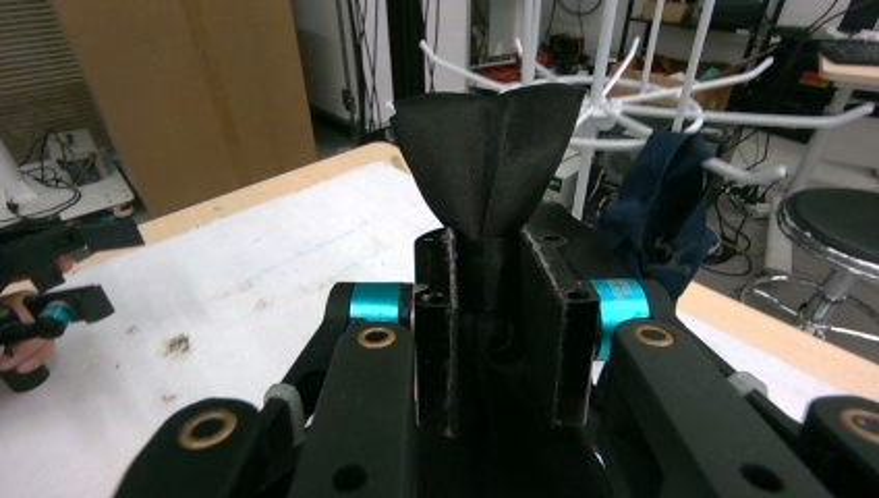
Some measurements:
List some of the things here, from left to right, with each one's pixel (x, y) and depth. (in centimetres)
brown cardboard box: [197, 100]; 170.7 cm
dark blue cloth: [658, 229]; 19.5 cm
brown cardboard box: [664, 67]; 245.7 cm
black keyboard: [838, 50]; 108.6 cm
black round stool: [840, 227]; 89.2 cm

